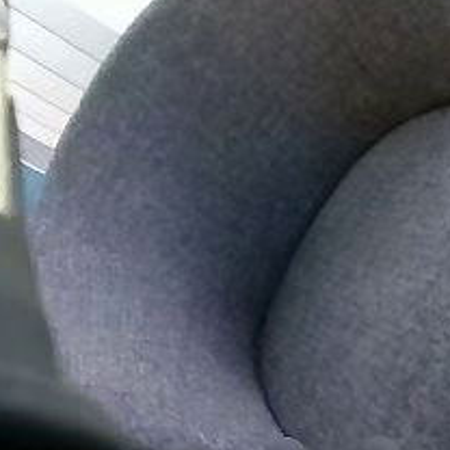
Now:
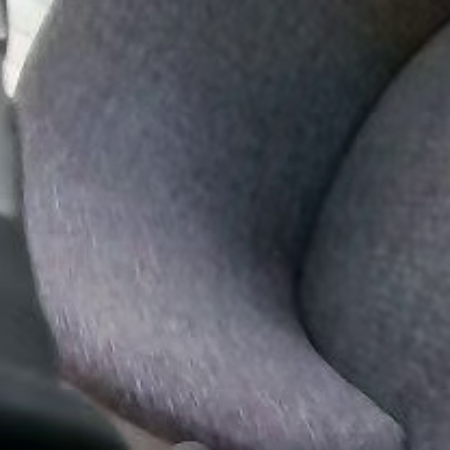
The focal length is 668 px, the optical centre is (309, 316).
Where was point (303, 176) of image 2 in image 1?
[271, 243]
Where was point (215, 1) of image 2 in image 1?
[206, 105]
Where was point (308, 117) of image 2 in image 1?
[278, 197]
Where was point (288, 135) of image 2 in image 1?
[261, 210]
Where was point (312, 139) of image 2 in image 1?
[280, 214]
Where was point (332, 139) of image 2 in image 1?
[297, 215]
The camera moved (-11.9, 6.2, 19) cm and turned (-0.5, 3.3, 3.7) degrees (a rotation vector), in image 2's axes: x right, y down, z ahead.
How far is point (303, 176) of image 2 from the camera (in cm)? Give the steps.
In image 1: (271, 243)
Lens distortion: small
Without the rotation = (271, 243) rotated by (0.5, -3.3, -3.7) degrees = (227, 241)
Disparity in x = 227 - 303 = -76 px
Pixels from centre = 227 - 309 = -82 px
Depth = (focal length · move right - pixels from centre · move ahead) / disparity = (668 · (-11.9) - (-82) · 19) / (-76) = (-7949.2 - (-1558)) / (-76) = -6391.2 / (-76) = 84.1 cm
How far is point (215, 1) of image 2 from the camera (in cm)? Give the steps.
In image 1: (206, 105)
Lens distortion: too large to triangulate
Depth ≈ 79.6 cm
